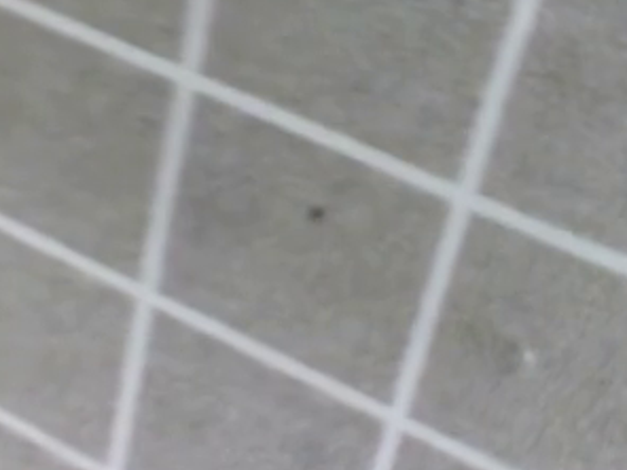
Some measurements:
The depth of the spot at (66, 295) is 23.3 centimetres.
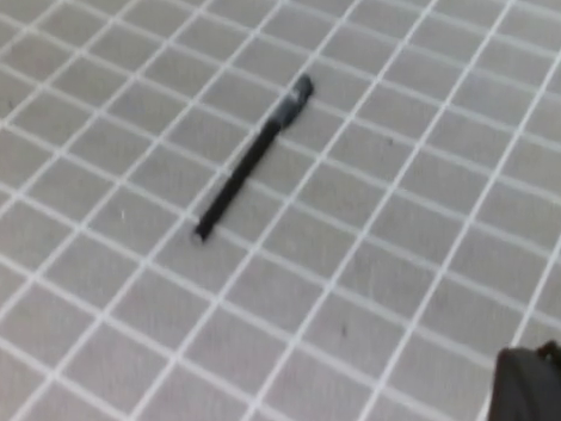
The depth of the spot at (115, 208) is 38.2 centimetres.
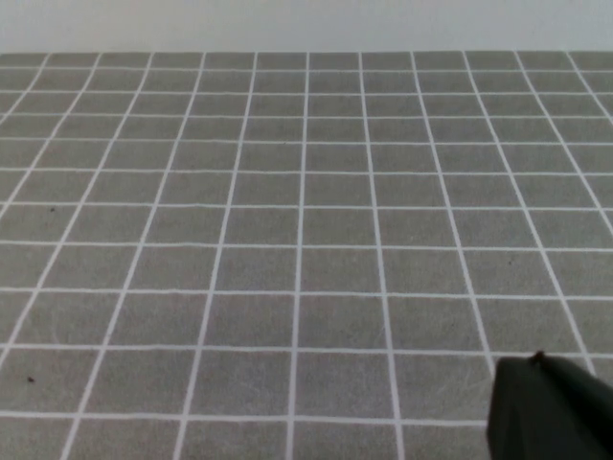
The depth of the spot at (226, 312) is 28.3 centimetres.
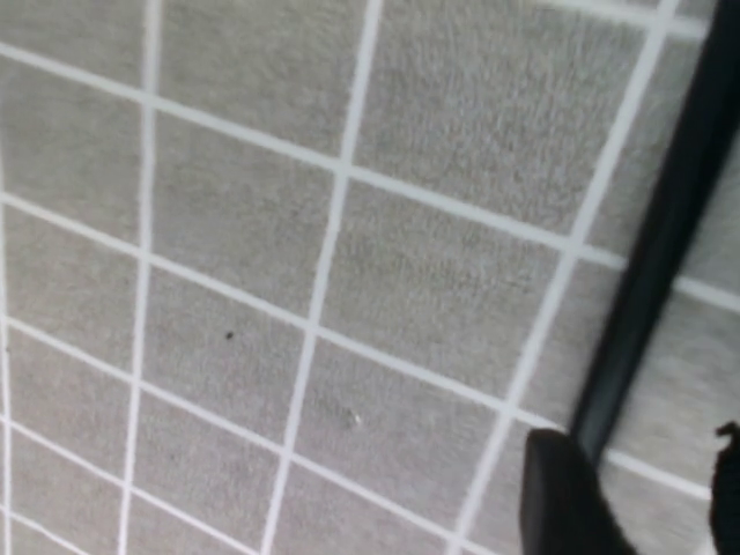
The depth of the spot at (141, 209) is 21.1 centimetres.
